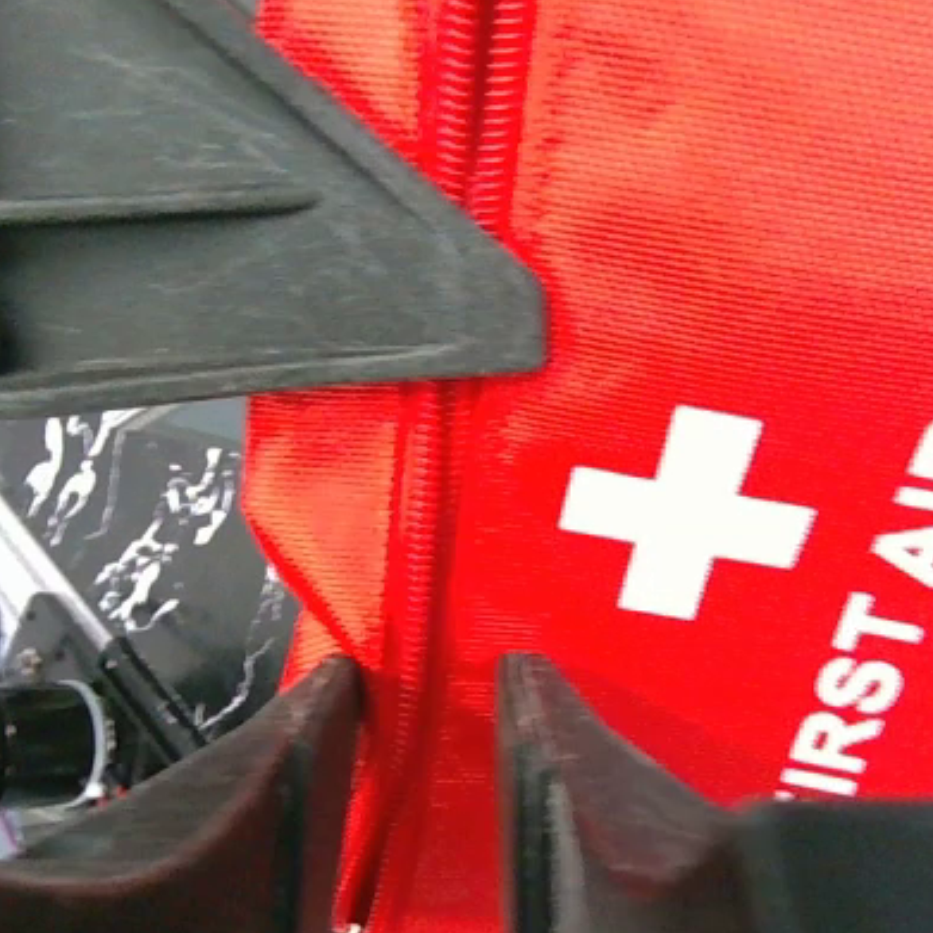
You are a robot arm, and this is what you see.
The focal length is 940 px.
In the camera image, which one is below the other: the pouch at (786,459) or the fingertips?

the fingertips

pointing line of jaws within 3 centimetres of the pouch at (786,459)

no

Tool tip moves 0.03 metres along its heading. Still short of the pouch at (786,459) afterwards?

no

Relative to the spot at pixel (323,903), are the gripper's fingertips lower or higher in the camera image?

higher

